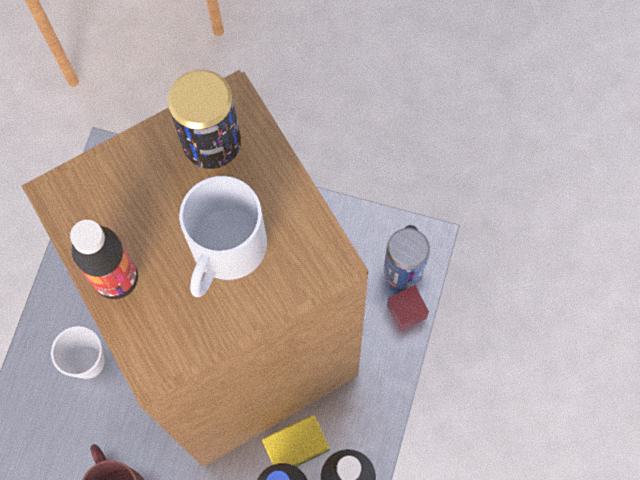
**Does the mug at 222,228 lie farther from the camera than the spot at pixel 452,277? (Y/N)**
N

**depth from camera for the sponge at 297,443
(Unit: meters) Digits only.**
1.71

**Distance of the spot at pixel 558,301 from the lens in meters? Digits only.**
2.59

